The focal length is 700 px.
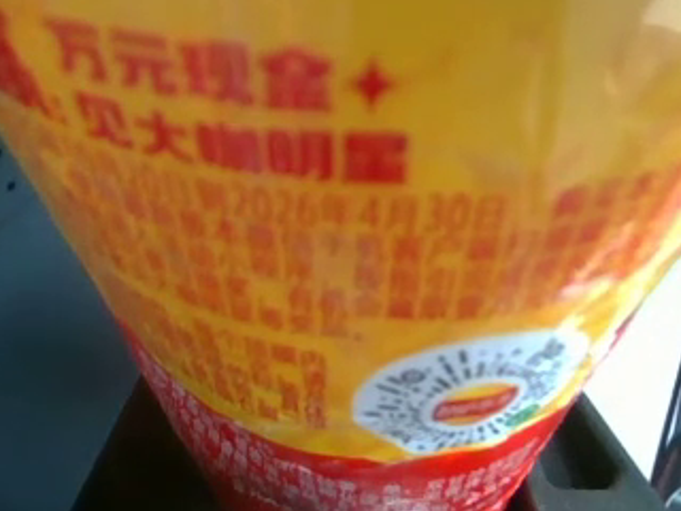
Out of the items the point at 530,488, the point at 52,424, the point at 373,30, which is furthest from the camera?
the point at 52,424

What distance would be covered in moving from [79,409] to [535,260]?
0.32 metres

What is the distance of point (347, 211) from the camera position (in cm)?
3.9

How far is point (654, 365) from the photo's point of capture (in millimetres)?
513

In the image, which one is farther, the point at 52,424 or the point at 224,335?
the point at 52,424

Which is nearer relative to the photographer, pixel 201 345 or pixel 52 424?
pixel 201 345

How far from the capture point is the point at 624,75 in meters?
0.04

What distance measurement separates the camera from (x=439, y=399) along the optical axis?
0.05 metres

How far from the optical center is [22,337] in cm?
33.7

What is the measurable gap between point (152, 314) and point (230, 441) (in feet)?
0.06

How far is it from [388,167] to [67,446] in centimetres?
31.7

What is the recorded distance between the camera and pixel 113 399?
1.074 ft

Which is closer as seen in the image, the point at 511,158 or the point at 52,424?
the point at 511,158

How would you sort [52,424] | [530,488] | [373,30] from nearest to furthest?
1. [373,30]
2. [530,488]
3. [52,424]

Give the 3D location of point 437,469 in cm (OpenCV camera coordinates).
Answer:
(0.8, 1.9, 6.1)

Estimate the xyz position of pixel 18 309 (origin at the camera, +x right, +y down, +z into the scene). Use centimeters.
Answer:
(-16.6, 2.8, 34.5)

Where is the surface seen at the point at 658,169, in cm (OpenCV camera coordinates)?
(1.8, -0.5, 4.0)

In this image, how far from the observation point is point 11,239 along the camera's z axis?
36.9 centimetres

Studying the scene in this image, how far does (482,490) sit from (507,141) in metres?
0.04

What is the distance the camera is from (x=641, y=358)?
1.693 feet

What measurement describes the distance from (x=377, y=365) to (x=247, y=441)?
18 mm

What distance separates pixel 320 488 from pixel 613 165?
0.04 metres

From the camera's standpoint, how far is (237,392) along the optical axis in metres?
0.05
